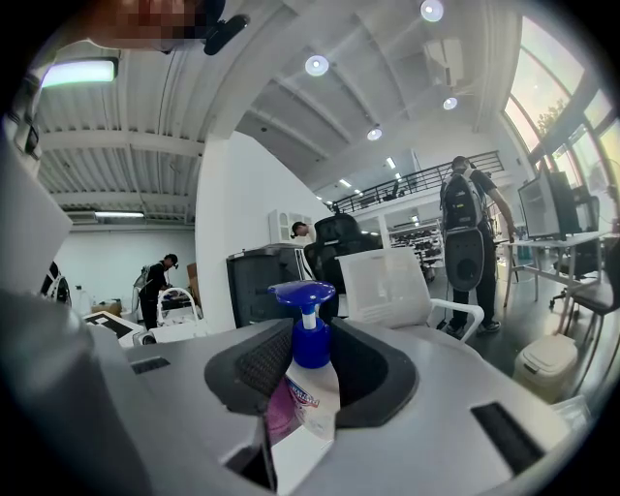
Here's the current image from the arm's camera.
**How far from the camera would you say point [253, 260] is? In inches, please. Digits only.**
42.9

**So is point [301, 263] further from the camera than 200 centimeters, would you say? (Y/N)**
N

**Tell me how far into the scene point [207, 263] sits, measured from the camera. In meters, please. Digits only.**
1.104

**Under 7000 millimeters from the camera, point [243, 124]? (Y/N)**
Y

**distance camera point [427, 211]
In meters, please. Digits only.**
4.531

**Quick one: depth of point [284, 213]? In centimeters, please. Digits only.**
267.1

